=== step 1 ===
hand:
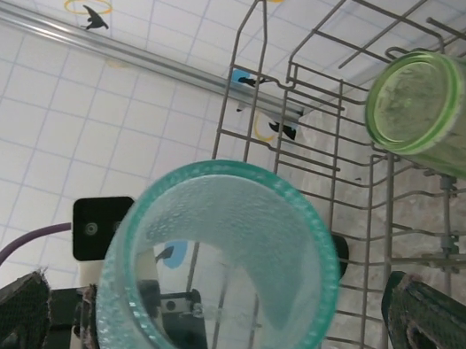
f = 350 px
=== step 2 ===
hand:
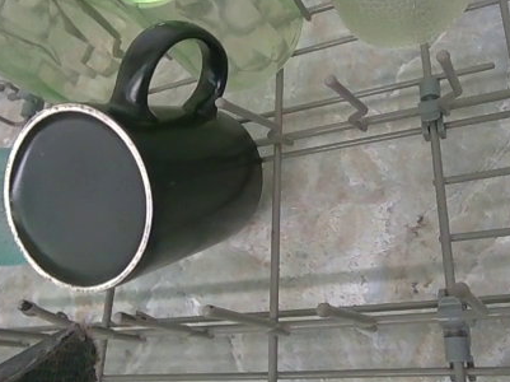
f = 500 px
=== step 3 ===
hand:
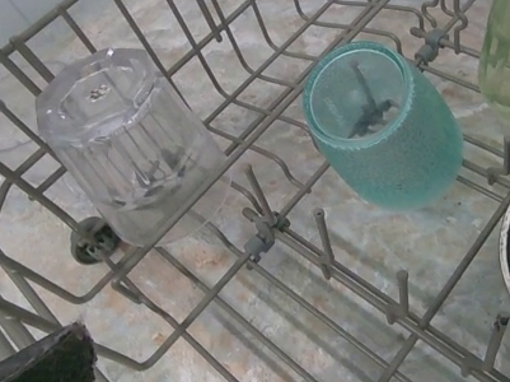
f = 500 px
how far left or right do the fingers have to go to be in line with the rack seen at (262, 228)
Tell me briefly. Roughly 4.2 cm left for the rack seen at (262, 228).
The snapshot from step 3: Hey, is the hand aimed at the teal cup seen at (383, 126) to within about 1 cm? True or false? False.
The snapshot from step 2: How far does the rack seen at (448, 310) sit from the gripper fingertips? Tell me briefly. About 12.9 cm from the rack seen at (448, 310).
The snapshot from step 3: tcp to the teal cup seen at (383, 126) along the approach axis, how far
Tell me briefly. The teal cup seen at (383, 126) is 15.0 cm ahead.
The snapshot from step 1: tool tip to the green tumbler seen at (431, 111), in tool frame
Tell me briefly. Travel 12.1 cm right, 1.6 cm up and 11.6 cm forward.
